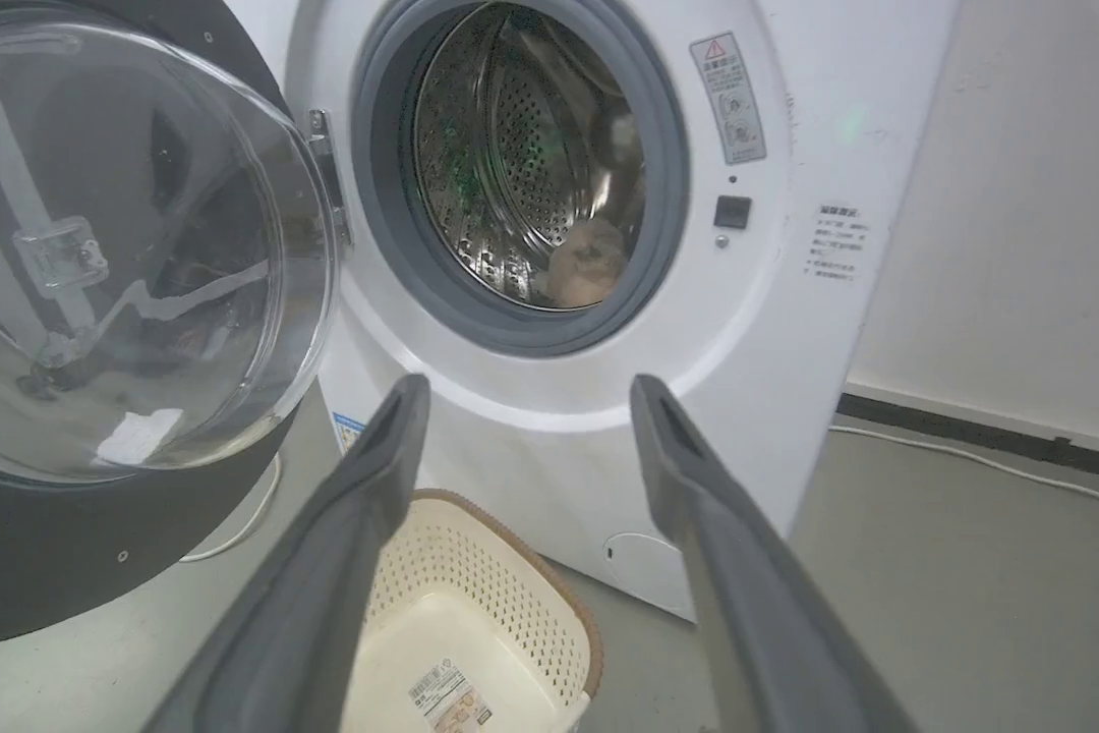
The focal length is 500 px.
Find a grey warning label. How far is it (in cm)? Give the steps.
Position in the image: (727, 98)
Edges: (711, 37), (750, 160)
Apparent size = sqrt((750 - 711)^2 + (160 - 37)^2) = 129 px
Physical size: about 8.1 cm
Depth = focal length * physical size / apparent size = 500 * 8.1 / 129 = 31.4 cm
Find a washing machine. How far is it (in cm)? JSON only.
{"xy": [582, 439], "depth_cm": 50.6}
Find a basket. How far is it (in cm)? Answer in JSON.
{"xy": [521, 610], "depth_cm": 54.2}
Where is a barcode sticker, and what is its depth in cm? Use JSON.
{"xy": [451, 696], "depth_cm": 52.6}
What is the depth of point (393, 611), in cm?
60.6
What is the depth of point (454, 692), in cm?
53.0
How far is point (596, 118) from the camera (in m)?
0.733
